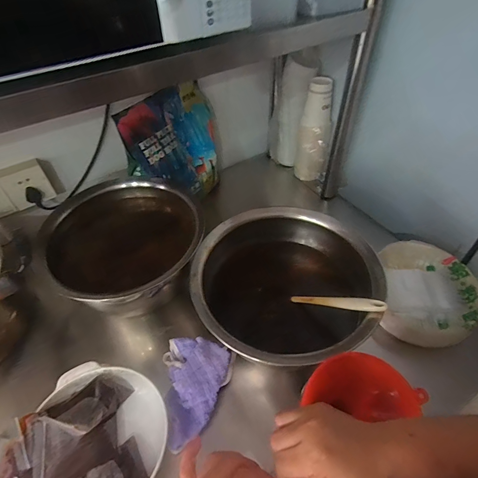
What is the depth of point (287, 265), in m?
0.519
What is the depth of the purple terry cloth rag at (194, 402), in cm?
54.5
